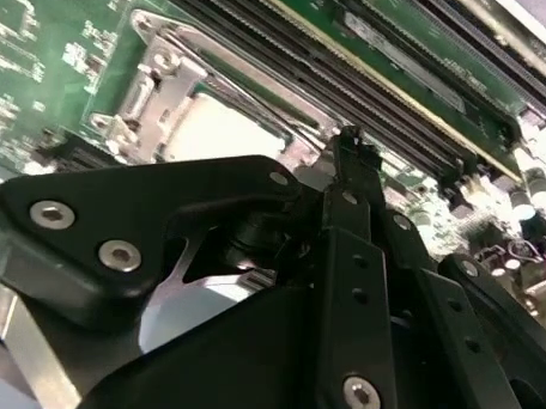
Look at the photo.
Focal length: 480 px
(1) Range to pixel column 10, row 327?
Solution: Roughly 3.1in
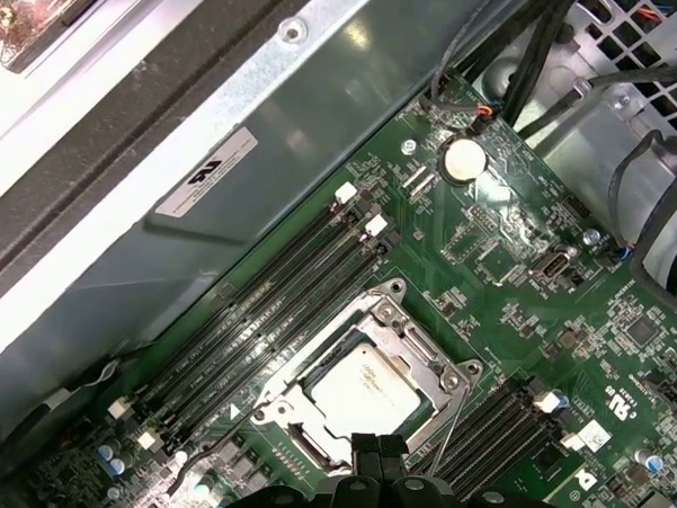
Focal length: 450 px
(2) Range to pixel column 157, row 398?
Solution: Roughly 8.7in
